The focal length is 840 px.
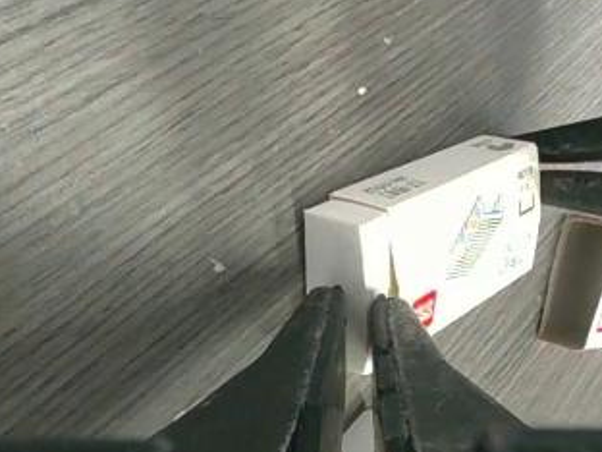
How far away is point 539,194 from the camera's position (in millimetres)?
188

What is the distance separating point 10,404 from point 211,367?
3.7cm

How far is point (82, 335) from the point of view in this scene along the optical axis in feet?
0.40

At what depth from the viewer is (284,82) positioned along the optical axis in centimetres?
14.1

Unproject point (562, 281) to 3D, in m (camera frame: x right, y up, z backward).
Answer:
(0.077, -0.016, -0.240)

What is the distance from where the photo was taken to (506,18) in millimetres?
193

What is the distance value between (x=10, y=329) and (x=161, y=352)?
27 mm

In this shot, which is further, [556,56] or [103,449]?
[556,56]

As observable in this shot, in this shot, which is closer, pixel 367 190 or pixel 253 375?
pixel 253 375

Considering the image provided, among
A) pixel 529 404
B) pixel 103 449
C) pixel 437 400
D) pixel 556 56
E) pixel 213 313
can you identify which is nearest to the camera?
pixel 103 449

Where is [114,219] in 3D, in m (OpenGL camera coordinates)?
(-0.026, 0.001, -0.121)

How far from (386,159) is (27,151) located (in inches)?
3.11

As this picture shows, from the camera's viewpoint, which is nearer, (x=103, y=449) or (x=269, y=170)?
(x=103, y=449)

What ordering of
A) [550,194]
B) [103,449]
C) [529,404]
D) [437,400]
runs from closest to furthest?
[103,449], [437,400], [550,194], [529,404]

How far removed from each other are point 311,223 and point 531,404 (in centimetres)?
13.6

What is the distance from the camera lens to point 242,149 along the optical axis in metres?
0.14

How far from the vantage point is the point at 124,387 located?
0.423ft

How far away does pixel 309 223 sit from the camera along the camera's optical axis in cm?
15.0

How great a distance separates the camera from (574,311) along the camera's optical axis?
238 millimetres

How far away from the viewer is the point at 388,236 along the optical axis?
0.15m

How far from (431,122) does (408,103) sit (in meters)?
0.01

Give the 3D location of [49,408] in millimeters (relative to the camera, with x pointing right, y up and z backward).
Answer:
(-35, -25, -119)

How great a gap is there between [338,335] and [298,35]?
50mm
